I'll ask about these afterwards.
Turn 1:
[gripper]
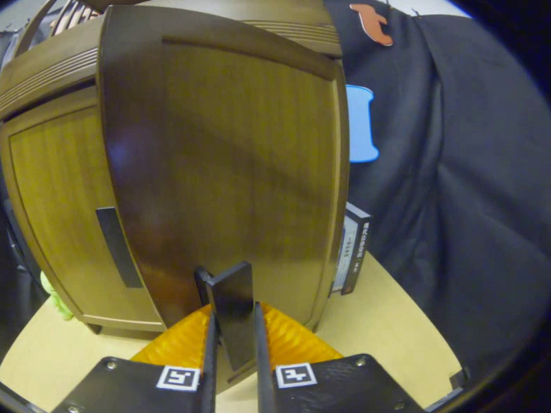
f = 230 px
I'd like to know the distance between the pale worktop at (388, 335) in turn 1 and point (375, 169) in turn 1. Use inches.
23.1 in
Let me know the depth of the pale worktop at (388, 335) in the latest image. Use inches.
15.5 in
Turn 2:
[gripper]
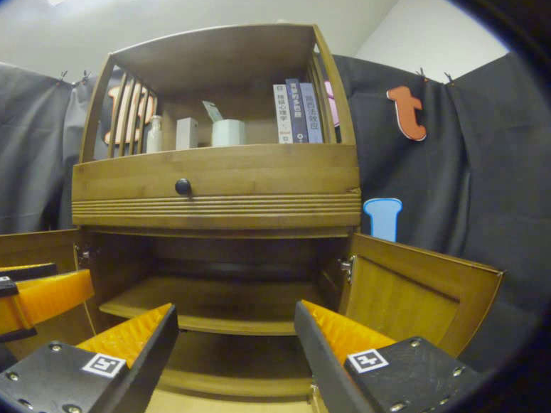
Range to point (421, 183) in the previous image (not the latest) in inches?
30.6 in
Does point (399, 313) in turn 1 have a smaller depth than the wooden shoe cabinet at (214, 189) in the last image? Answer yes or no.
No
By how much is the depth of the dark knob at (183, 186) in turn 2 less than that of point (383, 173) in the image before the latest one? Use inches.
16.9 in
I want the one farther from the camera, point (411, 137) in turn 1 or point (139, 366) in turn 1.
Point (411, 137) in turn 1
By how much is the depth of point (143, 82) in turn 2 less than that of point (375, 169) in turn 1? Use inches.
8.1 in
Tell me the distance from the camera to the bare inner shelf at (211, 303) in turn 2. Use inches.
19.6 in
